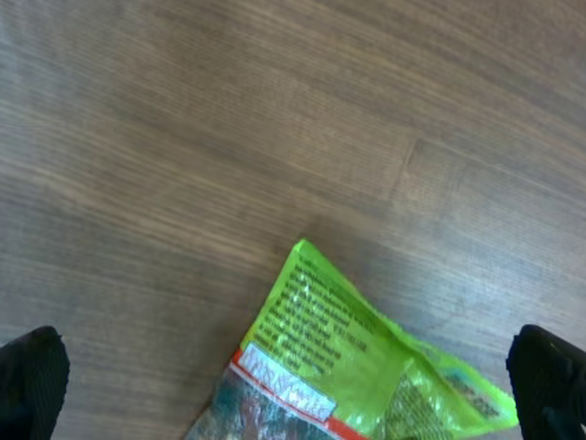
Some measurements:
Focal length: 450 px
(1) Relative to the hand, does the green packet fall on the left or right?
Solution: Right.
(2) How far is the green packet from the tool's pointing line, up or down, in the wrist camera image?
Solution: Down: 9.6 cm.
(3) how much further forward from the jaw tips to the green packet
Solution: Around 7.9 cm.
